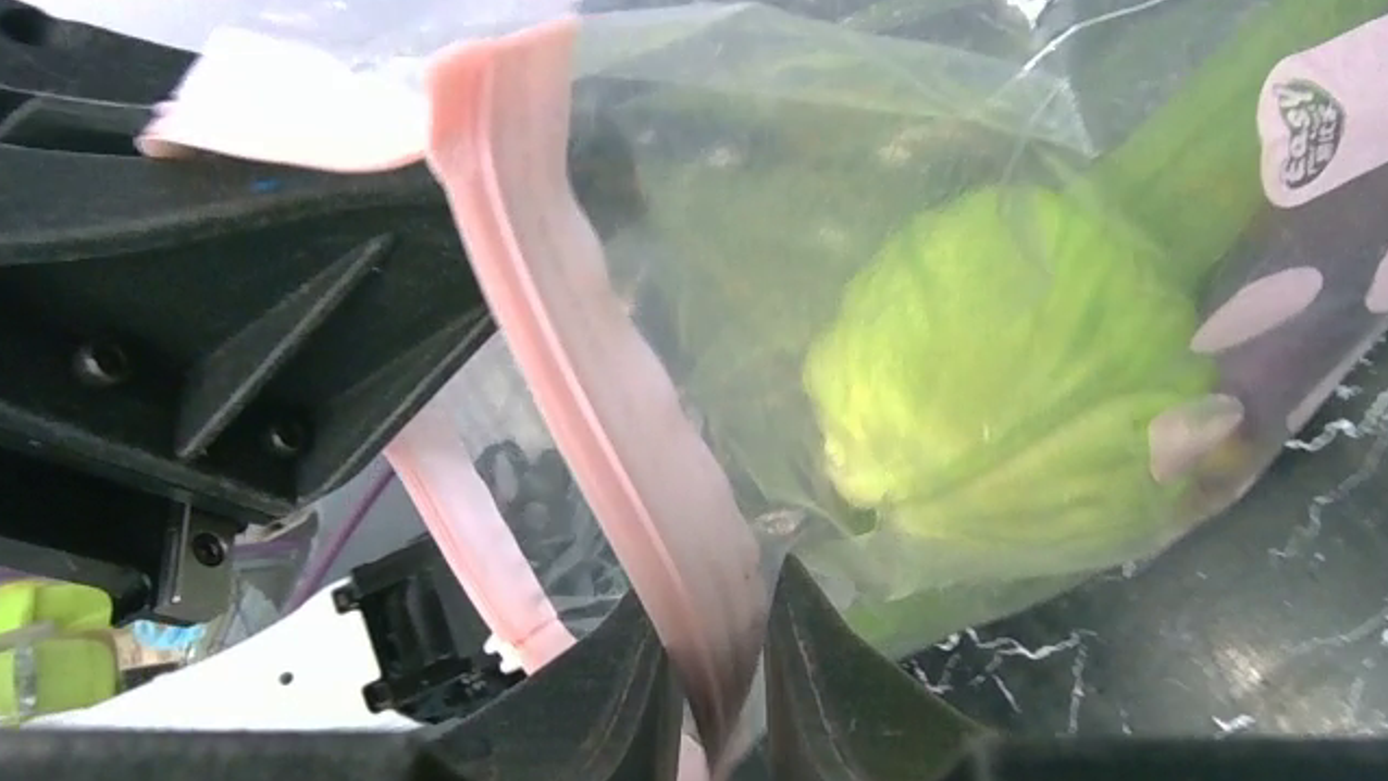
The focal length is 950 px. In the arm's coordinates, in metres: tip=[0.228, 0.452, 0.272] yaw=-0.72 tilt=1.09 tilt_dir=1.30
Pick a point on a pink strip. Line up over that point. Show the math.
Pink strip: pixel (684, 490)
Spot straight below the gripper: (1162, 525)
Error right in the picture ≈ 0.016 m, ignoring height (the point only appears left of the landing spot because of the viewpoint)
Error up in the picture ≈ 0.012 m
Picture right, in the arm's axes = (cos(yaw), sin(yaw)) = (cos(-0.72), sin(-0.72)) = (0.752, -0.659)
Picture up, in the arm's axes = (-sin(yaw), cos(yaw)) = (0.659, 0.752)
Move = error right × picture right + error up × picture up = 0.016 × (0.752, -0.659) + 0.012 × (0.659, 0.752) = (0.020, -0.002) m
Goal = tip + move = (0.228, 0.452) + (0.020, -0.002) = (0.248, 0.450) m
Distance to move = √(0.020² + (-0.002)²) = 0.02010 m
Lined up already (within 0.02 m)? 0.02010 ≥ 0.02, so no
